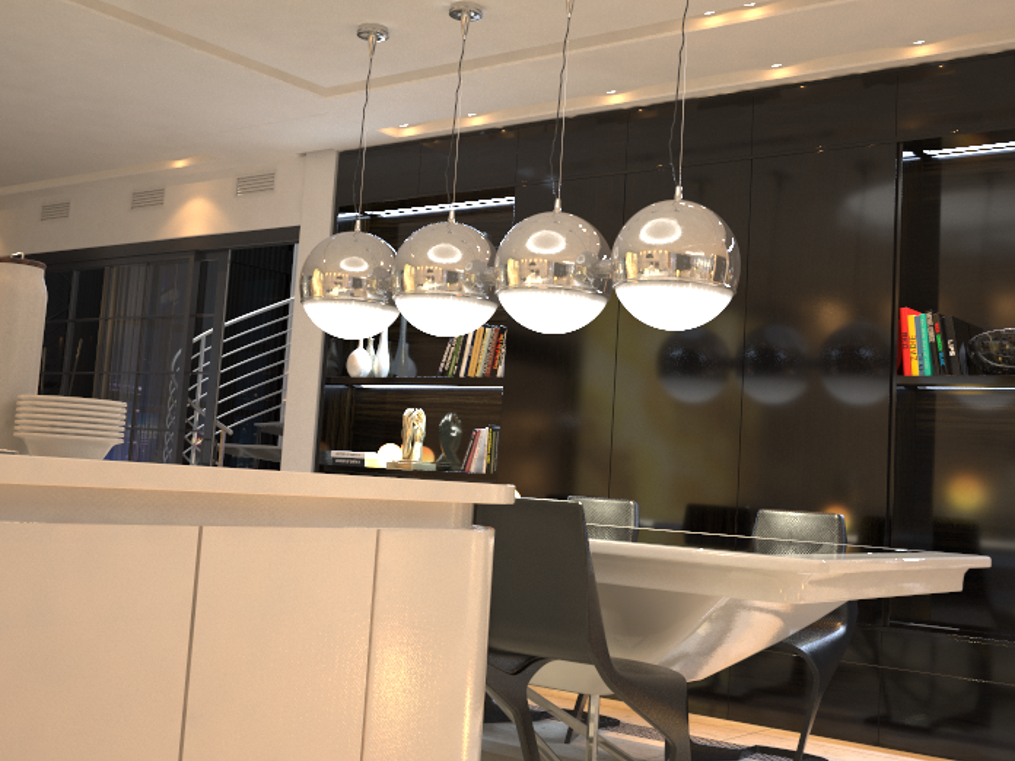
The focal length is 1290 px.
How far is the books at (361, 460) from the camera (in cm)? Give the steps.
Endpoints: (329, 457), (385, 462)
Real size ≈ 29.5 cm
Apparent size = sqrt((385 - 329)^2 + (462 - 457)^2) = 56 px
Distance = focal length * real size / apparent size = 1290 * 29.5 / 56 = 679.6 cm
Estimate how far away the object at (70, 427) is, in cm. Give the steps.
Endpoints: (14, 422), (124, 430)
Real size ≈ 11.7 cm
Apparent size = sqrt((124 - 14)^2 + (430 - 422)^2) = 110 px
Distance = focal length * real size / apparent size = 1290 * 11.7 / 110 = 137.2 cm
